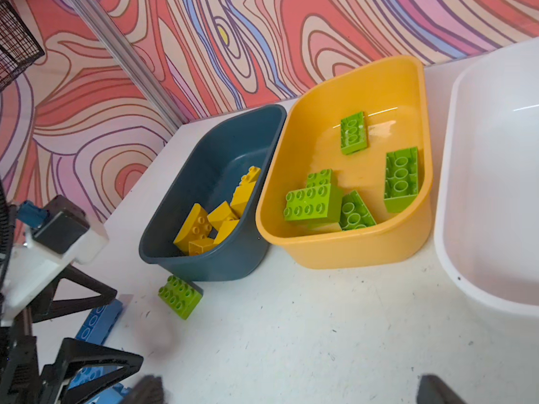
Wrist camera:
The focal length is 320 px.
After a quarter turn counterclockwise, is the lime green brick near (311, 204) above or below the green lego near (402, 164)?
a) below b) above
a) below
Loading items starting from the right side of the image, is the green lego near (402, 164) loaded before or after the lime green brick near (311, 204)?
a) after b) before
b) before
